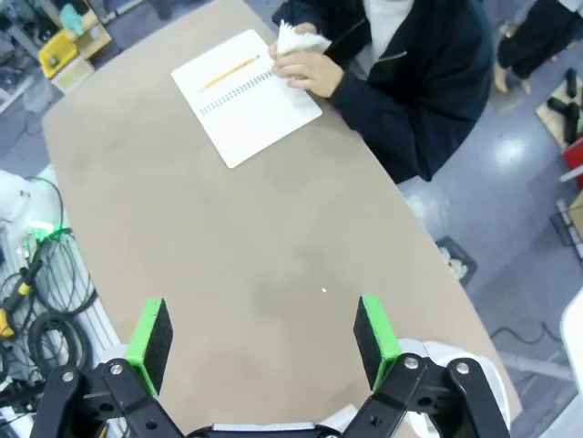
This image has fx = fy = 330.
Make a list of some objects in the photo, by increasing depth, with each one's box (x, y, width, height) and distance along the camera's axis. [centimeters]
- open spiral notebook: [172, 30, 150, 138]; 63.2 cm
- black plastic tray: [435, 236, 42, 51]; 140.7 cm
- white plastic container: [51, 56, 44, 38]; 153.3 cm
- yellow plastic bin: [38, 30, 57, 64]; 154.9 cm

